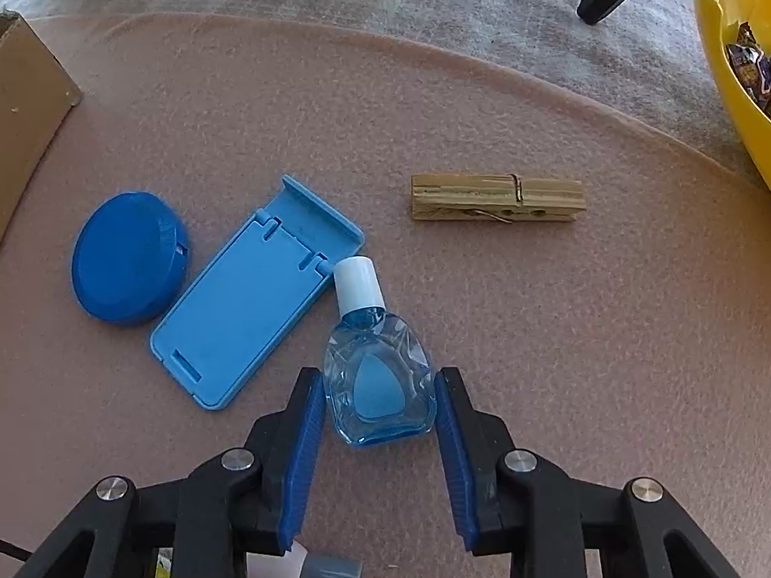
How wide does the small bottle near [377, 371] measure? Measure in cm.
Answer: 2.7 cm
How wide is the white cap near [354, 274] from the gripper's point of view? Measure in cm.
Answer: 1.3 cm
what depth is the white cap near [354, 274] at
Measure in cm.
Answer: 12.5 cm
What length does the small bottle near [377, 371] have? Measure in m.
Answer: 0.054 m
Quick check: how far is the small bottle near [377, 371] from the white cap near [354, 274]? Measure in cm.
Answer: 3.0 cm
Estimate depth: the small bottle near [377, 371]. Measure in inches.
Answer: 4.4 in
